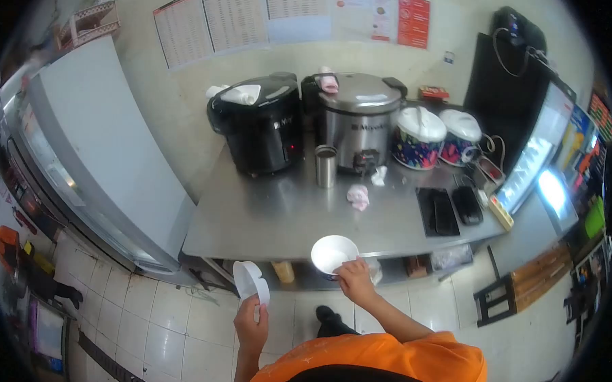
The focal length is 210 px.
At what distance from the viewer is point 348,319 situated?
114.3 centimetres

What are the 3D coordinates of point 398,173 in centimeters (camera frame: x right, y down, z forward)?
(43.7, -8.4, 92.7)

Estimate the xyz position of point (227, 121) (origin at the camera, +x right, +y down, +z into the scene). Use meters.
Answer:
(-0.303, -0.270, 0.739)

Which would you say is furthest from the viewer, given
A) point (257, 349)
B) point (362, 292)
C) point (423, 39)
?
point (423, 39)

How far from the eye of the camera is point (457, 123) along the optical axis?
2.530 feet

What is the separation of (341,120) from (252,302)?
70.2 centimetres

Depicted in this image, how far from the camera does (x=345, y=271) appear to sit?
477mm

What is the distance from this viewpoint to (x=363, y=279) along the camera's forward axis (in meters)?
0.452

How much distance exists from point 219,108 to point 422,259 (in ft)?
4.041

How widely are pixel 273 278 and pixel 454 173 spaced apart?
123.3 cm

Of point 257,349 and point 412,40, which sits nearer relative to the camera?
point 257,349

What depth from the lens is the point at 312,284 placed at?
1.235 meters

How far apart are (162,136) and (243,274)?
116.5cm

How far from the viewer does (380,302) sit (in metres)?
0.399

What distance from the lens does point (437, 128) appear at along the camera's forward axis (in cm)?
75.9

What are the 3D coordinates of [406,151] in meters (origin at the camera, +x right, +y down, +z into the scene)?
(0.453, -0.176, 0.860)

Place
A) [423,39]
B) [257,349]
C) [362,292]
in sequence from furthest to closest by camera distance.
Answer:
1. [423,39]
2. [362,292]
3. [257,349]

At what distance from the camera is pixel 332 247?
0.580 meters

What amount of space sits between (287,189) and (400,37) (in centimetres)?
98.9

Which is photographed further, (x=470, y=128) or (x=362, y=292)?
(x=470, y=128)

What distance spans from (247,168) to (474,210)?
1.076 meters

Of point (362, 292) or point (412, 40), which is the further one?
point (412, 40)

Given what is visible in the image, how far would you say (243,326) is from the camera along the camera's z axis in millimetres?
337
